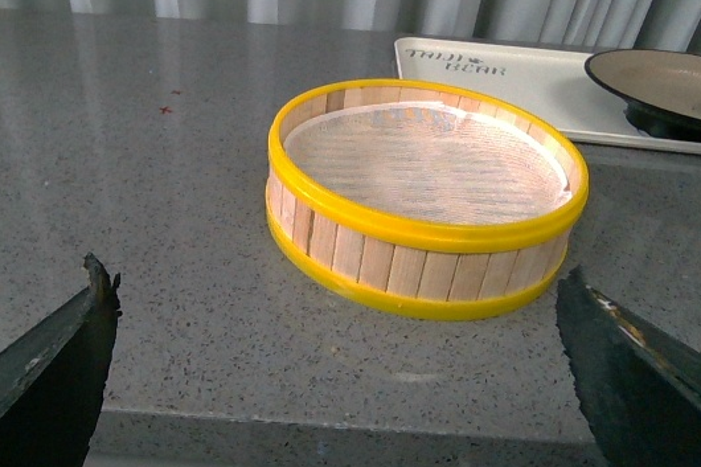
What lateral offset do the fingertips have to make up to be aligned with the steamer basket at pixel (415, 267) in cm? 6.4 centimetres right
how much further does the gripper need to advance to be level with the steamer basket at pixel (415, 267)
(Unit: cm) ~15.5 centimetres
